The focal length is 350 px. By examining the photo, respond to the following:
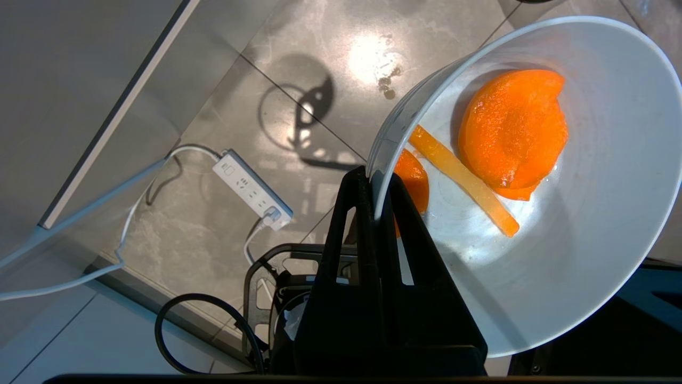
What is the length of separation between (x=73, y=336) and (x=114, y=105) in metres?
0.614

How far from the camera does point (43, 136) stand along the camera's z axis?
251 millimetres

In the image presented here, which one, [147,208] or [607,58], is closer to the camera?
[607,58]

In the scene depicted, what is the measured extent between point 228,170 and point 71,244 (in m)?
0.338

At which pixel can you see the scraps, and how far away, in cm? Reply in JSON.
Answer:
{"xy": [512, 128], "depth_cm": 12.4}

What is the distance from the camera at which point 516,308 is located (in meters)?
0.144

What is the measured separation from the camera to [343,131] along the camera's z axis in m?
0.791

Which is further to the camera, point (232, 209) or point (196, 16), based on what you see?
point (232, 209)

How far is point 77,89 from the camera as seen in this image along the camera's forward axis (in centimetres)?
24.7

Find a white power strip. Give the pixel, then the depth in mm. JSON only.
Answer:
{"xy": [250, 189], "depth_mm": 797}

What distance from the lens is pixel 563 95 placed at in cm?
13.0

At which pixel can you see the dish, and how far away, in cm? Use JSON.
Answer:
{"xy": [586, 240], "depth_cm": 14.2}

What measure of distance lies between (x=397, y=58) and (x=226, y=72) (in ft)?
1.155

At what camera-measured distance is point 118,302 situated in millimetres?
831

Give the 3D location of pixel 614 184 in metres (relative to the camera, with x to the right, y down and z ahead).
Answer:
(0.106, -0.005, 0.134)

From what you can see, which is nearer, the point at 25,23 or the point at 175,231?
the point at 25,23

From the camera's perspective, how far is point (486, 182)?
0.138 m

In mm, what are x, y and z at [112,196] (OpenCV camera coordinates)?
(-353, -2, 531)

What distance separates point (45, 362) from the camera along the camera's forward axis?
621 millimetres

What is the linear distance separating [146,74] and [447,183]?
322 millimetres
